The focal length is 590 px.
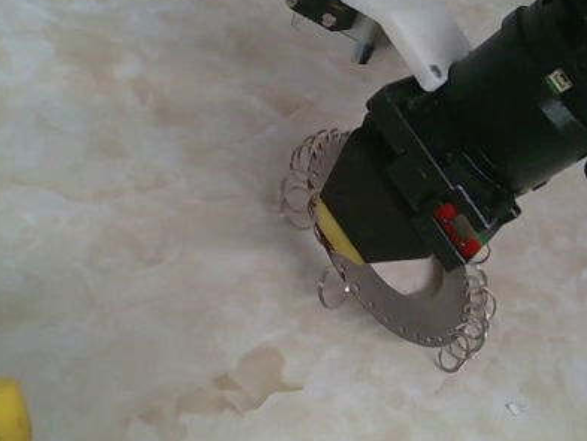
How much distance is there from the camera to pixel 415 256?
240 millimetres

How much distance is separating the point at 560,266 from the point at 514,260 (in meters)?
0.046

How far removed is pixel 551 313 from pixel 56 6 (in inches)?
15.11

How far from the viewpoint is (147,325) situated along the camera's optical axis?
28.0 cm

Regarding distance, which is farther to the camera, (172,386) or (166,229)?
(166,229)

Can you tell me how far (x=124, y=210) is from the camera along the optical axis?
308 millimetres

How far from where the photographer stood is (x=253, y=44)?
0.428 m

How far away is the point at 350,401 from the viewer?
0.987 feet

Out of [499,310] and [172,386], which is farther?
[499,310]

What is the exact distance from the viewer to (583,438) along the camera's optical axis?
35.0 centimetres

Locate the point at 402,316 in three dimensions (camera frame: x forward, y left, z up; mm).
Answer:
(317, -59, -51)

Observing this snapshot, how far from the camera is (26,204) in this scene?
0.288 meters

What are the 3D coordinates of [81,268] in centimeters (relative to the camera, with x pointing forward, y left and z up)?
(28.1, 10.0, -2.2)

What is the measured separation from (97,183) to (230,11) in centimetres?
19.6

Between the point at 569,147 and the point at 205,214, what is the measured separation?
0.645 feet

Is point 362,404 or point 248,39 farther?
point 248,39

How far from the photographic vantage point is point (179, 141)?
34.9 centimetres
